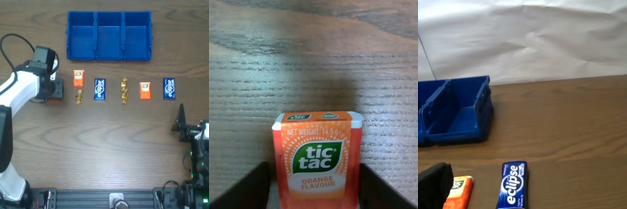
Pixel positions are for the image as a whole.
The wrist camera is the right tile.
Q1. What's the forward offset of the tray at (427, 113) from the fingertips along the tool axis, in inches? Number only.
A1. 8.9

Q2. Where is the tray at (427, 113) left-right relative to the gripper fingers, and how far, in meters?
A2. 0.219 left

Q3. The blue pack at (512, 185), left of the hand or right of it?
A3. left

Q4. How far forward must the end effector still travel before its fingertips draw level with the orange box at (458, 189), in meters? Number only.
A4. 0.102

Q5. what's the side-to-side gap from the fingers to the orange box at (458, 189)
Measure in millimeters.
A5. 120 left

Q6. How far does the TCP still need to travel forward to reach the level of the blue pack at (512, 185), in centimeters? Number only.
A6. 9.8

